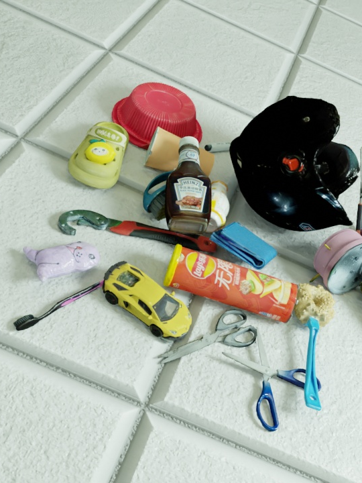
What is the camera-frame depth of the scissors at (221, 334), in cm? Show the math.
Edge pixels: (159, 356), (257, 336)
Actual span across the line of sight ≈ 15.5 cm
Span in pixels = sqrt((257 - 159)^2 + (356 - 336)^2) = 100 px
Focal length ≈ 620 px
Depth = focal length * actual span / span in pixels = 620 * 15.5 / 100 = 96.1 cm
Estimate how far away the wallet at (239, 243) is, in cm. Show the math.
Edge pixels: (215, 230), (267, 263)
Actual span across the line of sight ≈ 10.7 cm
Span in pixels = sqrt((267 - 215)^2 + (263 - 230)^2) = 62 px
Depth = focal length * actual span / span in pixels = 620 * 10.7 / 62 = 107.0 cm
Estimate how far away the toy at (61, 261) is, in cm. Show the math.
Edge pixels: (27, 258), (98, 251)
Actual span across the line of sight ≈ 11.0 cm
Span in pixels = sqrt((98 - 27)^2 + (258 - 251)^2) = 71 px
Depth = focal length * actual span / span in pixels = 620 * 11.0 / 71 = 96.1 cm
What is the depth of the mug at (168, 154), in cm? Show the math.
Edge pixels: (149, 145), (212, 169)
Actual span across the line of sight ≈ 13.0 cm
Span in pixels = sqrt((212 - 149)^2 + (169 - 145)^2) = 67 px
Depth = focal length * actual span / span in pixels = 620 * 13.0 / 67 = 120.3 cm
